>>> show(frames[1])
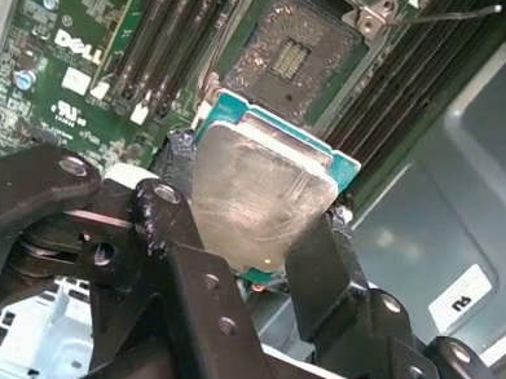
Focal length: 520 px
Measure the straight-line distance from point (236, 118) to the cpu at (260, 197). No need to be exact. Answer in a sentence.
The estimated distance from the cpu at (260, 197) to point (236, 118) is 1 inch.
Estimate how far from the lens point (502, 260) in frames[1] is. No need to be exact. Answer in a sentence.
The z-distance from the camera to point (502, 260) in frames[1] is 8 inches.
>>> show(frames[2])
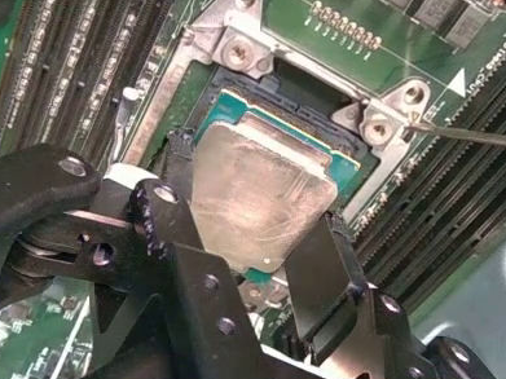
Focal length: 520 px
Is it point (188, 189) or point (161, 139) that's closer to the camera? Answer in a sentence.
Between point (188, 189) and point (161, 139), the one more in the foreground is point (188, 189).
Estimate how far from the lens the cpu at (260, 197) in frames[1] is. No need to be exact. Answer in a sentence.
Looking through the camera, the cpu at (260, 197) in frames[1] is about 6 inches away.
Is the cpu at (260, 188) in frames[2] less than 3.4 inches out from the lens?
no
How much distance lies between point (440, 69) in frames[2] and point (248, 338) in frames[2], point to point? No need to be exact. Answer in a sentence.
The distance of point (440, 69) in frames[2] from point (248, 338) in frames[2] is about 4 inches.
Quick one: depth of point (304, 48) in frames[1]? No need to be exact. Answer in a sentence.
The distance from the camera to point (304, 48) in frames[1] comes out to 11 inches.
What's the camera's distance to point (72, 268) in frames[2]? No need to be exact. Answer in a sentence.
From where the picture was taken, point (72, 268) in frames[2] is about 4 inches away.
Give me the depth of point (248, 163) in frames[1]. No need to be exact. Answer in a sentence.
From the lens, point (248, 163) in frames[1] is about 6 inches away.
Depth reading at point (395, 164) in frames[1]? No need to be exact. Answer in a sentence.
Looking through the camera, point (395, 164) in frames[1] is about 12 inches away.
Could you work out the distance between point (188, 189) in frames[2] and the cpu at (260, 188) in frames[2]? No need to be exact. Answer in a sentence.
The 3D distance between point (188, 189) in frames[2] and the cpu at (260, 188) in frames[2] comes to 1 inch.
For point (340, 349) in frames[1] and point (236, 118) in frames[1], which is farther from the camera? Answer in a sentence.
Of point (340, 349) in frames[1] and point (236, 118) in frames[1], the one with the larger depth is point (236, 118) in frames[1].
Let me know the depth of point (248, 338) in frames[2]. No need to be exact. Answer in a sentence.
The camera sees point (248, 338) in frames[2] at a depth of 3 inches.
